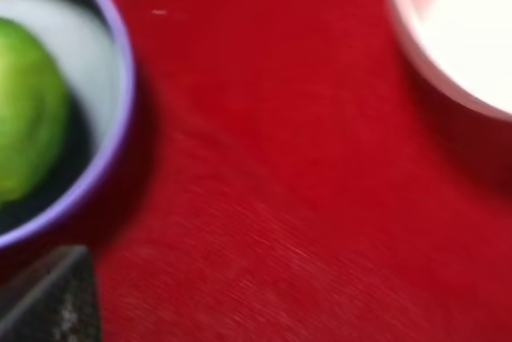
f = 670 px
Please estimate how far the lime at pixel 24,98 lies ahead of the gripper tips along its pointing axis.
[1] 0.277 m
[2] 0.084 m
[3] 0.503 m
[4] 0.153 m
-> 4
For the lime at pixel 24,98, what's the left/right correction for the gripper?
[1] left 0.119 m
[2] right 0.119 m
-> 1
